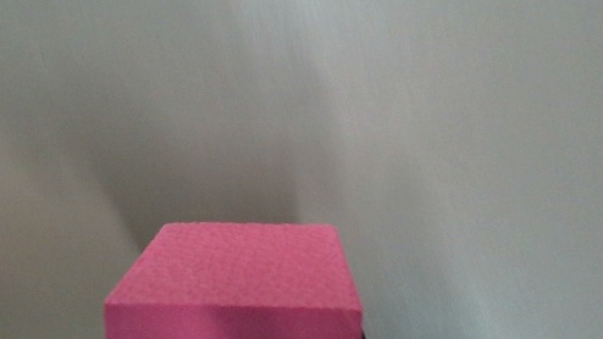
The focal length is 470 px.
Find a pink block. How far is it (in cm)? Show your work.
Position in the image: (232, 321)
Endpoints: (106, 335), (360, 335)
Span in the image = 360 - 106 = 254 px
Real span ≈ 5.9 cm
Distance = focal length × real span / span in the image = 470 × 5.9 / 254 = 10.9 cm
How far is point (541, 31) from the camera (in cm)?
18.4
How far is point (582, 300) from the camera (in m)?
0.20
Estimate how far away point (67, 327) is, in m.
0.21
